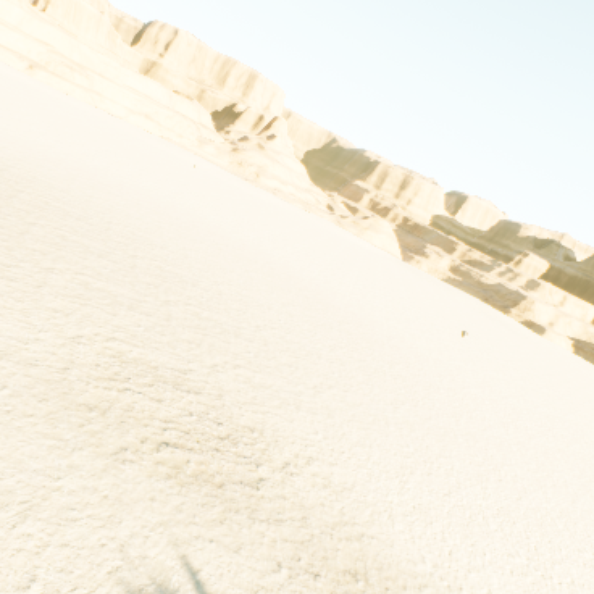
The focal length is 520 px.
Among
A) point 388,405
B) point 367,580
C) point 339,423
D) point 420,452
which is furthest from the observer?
point 388,405

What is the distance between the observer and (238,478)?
356 inches

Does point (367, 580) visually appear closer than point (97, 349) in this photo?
Yes

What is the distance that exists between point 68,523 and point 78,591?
39.0 inches

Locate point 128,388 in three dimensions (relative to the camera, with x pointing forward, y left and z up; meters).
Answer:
(9.85, 3.39, -1.84)

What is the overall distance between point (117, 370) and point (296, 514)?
15.0ft

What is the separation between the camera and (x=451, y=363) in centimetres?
3036

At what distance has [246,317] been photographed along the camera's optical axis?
1855cm

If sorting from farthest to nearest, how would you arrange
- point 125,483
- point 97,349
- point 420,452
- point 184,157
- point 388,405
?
point 184,157 → point 388,405 → point 420,452 → point 97,349 → point 125,483

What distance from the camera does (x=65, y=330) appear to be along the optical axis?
10.7 meters

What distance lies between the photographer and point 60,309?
1147 cm

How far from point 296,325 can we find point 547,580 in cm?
1188

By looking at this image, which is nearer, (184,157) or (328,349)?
(328,349)

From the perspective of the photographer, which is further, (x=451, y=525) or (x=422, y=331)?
(x=422, y=331)

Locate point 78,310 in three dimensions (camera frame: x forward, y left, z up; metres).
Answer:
(11.88, 5.31, -0.34)

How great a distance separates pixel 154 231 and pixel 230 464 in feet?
54.2

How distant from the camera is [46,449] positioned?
704cm

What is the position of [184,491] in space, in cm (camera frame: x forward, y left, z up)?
(790, 181, -314)

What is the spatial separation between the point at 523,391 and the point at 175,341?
89.5ft

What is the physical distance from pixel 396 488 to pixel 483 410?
1300 cm

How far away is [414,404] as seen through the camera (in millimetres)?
19204

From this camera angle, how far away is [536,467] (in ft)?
64.9

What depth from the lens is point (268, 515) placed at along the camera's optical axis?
8520mm
